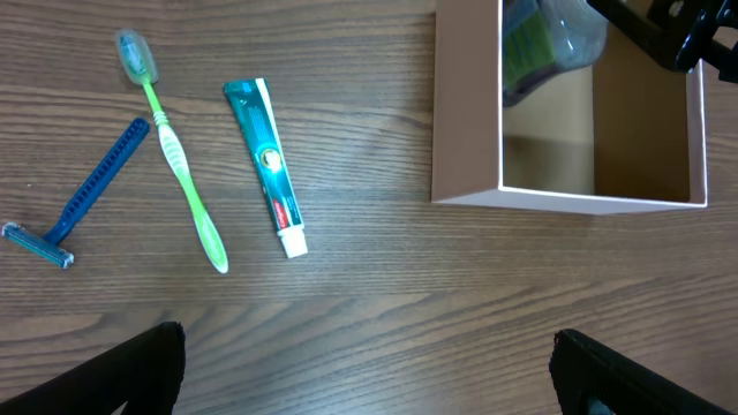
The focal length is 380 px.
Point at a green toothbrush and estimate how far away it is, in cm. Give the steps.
Location: (136, 59)
Edges: (124, 28), (222, 272)
Span in pixels = sqrt((222 - 124)^2 + (272 - 28)^2) = 263 px
Physical span ≈ 18.6 cm
Distance = focal length * physical span / span in pixels = 380 * 18.6 / 263 = 26.9 cm
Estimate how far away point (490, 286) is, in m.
0.346
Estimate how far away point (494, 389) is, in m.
0.339
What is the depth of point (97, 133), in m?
0.270
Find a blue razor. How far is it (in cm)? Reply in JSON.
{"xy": [42, 246], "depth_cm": 24.1}
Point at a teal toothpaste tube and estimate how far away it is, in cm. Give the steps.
Location: (247, 92)
Edges: (243, 81), (301, 254)
Span in pixels = sqrt((301 - 243)^2 + (254 - 81)^2) = 182 px
Physical span ≈ 14.3 cm
Distance = focal length * physical span / span in pixels = 380 * 14.3 / 182 = 29.9 cm
